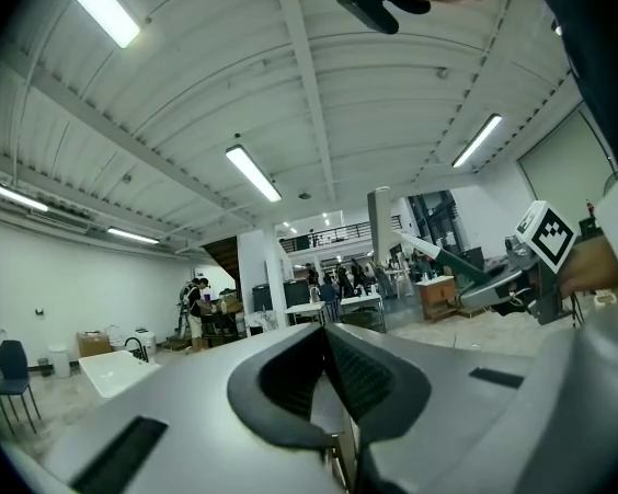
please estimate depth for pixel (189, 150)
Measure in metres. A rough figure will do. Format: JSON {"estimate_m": 1.7}
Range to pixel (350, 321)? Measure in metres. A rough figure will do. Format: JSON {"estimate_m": 2.5}
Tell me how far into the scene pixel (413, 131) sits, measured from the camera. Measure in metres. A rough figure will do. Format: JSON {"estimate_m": 1.8}
